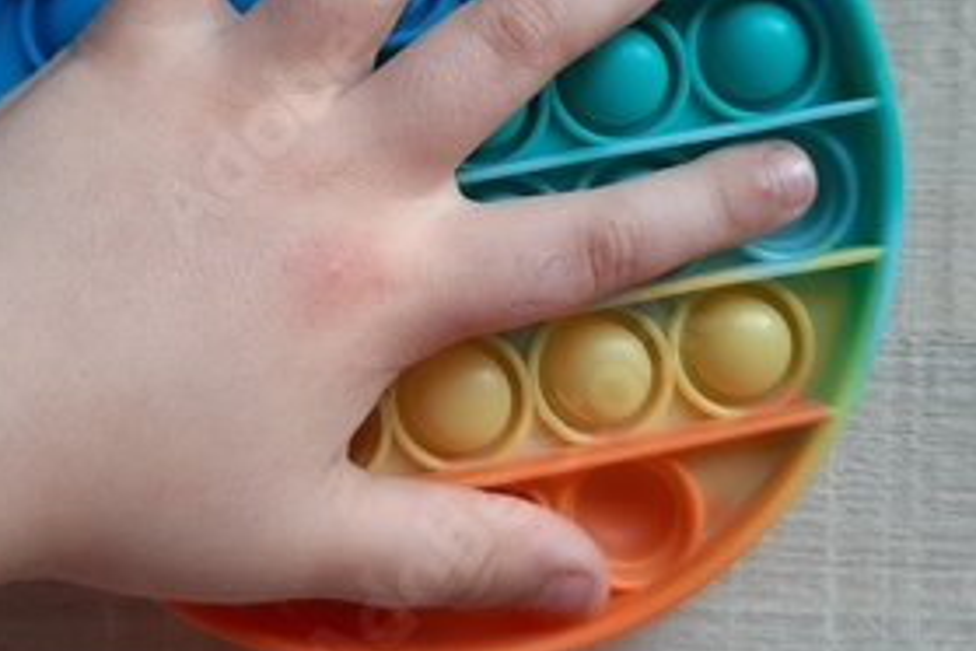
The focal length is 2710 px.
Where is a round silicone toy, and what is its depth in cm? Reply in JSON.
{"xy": [648, 96], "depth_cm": 34.9}
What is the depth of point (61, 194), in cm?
33.1
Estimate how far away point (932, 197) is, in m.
0.363
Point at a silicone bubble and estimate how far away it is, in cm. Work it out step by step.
Location: (460, 404)
Edge pixels: (400, 435), (522, 369)
Size in the image = sqrt((522 - 400)^2 + (435 - 369)^2) = 139 px
Physical size ≈ 1.8 cm
Depth = focal length * physical size / size in the image = 2710 * 1.8 / 139 = 35.1 cm
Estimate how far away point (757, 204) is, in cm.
34.3
